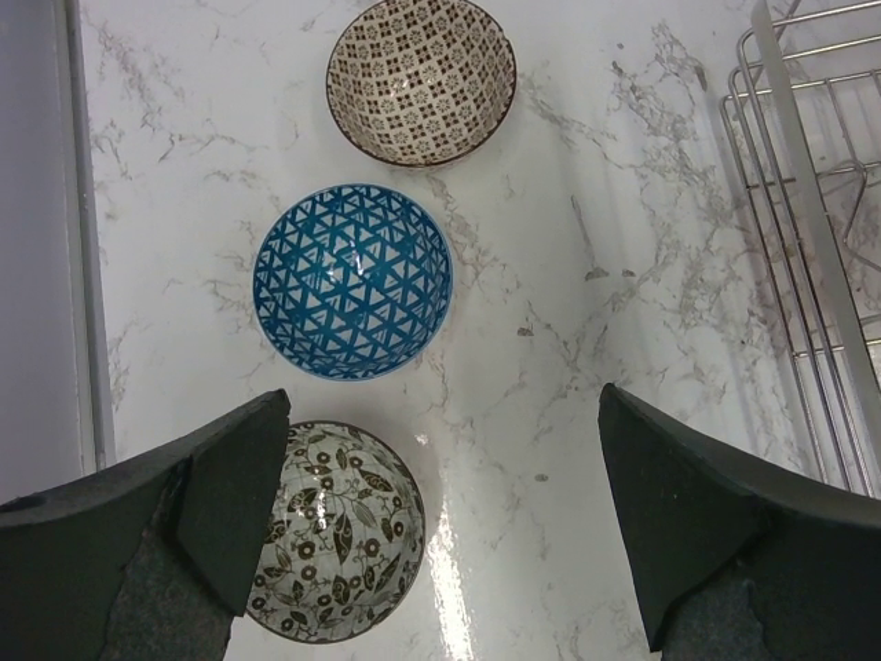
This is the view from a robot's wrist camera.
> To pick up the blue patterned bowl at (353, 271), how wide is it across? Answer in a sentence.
Edge to edge, the blue patterned bowl at (353, 271) spans 11.6 centimetres.
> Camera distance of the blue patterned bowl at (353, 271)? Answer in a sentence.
The depth of the blue patterned bowl at (353, 271) is 36.2 centimetres.
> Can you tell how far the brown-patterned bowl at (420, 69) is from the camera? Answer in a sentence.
From the viewpoint of this photo, the brown-patterned bowl at (420, 69) is 37.4 centimetres away.
